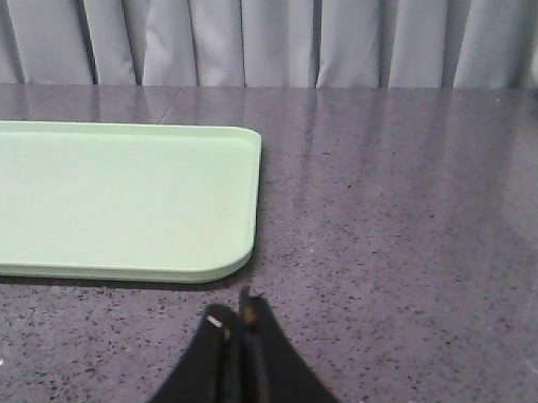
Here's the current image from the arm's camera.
Need depth of the tray at pixel x=107, y=200 from the camera. ~386 mm
The tray at pixel x=107, y=200 right of the gripper? (yes/no) No
